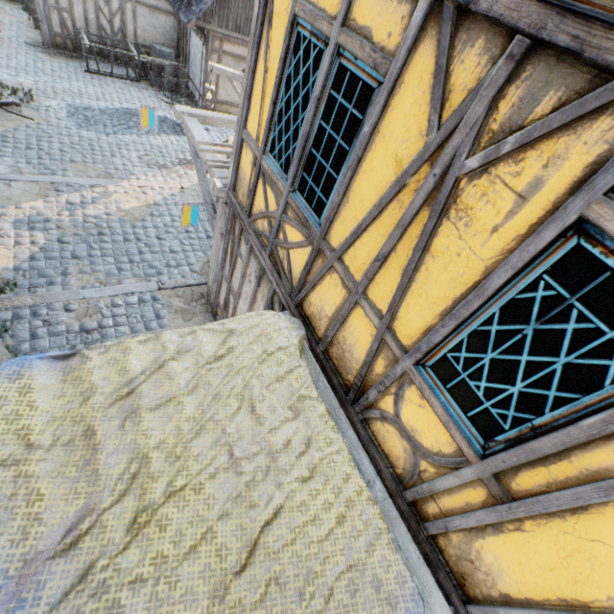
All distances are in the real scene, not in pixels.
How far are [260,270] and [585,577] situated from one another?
3985mm

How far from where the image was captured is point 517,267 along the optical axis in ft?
5.26

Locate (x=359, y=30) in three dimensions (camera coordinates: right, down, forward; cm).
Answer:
(39, -204, 226)

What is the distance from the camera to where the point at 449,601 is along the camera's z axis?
7.78 ft

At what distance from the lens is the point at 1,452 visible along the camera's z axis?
1.92 meters

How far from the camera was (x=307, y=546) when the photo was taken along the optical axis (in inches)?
83.7

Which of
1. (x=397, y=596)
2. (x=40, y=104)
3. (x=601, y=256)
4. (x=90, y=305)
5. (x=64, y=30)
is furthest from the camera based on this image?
(x=64, y=30)

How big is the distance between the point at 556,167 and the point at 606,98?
27cm

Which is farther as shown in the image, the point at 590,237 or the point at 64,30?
the point at 64,30

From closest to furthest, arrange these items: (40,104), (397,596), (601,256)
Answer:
(601,256)
(397,596)
(40,104)

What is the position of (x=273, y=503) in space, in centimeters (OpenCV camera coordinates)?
(-24, 141, 221)

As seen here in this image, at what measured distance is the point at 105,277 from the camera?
6.63 meters

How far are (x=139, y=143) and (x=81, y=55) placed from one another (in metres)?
7.23

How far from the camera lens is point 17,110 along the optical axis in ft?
30.9

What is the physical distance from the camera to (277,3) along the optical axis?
3.05 m

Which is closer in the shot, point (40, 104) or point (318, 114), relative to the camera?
point (318, 114)

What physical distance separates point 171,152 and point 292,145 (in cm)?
962

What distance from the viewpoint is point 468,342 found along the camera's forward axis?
76.0 inches

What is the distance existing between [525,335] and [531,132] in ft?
3.31

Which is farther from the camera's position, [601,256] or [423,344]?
[423,344]

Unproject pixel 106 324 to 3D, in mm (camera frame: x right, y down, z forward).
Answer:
(-3889, 345, 5969)

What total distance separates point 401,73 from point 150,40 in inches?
701

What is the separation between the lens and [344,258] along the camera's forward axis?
2.80 m
